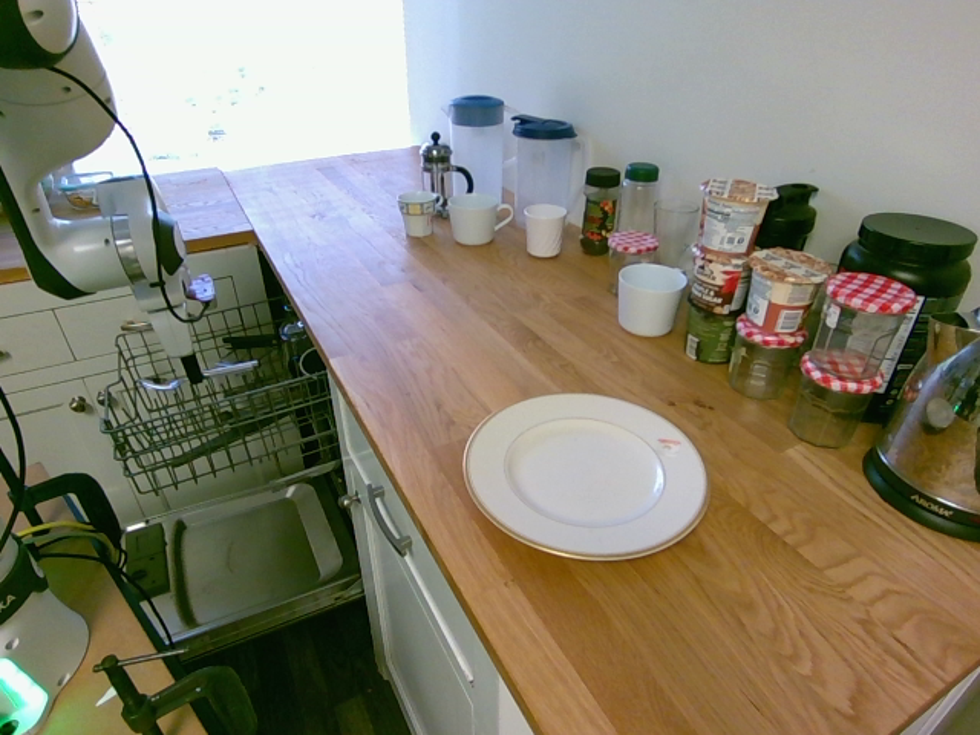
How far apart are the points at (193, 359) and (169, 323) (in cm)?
13.4
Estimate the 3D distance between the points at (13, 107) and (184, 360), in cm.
48.6
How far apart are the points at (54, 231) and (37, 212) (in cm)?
5.2
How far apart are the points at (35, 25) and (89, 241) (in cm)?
36.5
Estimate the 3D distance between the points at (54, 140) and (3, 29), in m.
0.198
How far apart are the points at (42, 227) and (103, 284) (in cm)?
9.7
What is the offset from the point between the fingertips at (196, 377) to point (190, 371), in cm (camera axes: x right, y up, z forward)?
0.1, 1.1, -2.3
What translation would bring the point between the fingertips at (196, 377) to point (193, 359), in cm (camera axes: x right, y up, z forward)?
1.2, 3.2, -3.6
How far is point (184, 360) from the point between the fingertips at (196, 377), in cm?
5.1
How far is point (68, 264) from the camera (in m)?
0.766
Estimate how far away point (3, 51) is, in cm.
46.1
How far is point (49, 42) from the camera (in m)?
0.483
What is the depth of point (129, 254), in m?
0.785
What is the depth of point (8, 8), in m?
0.443
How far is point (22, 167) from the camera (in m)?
0.647
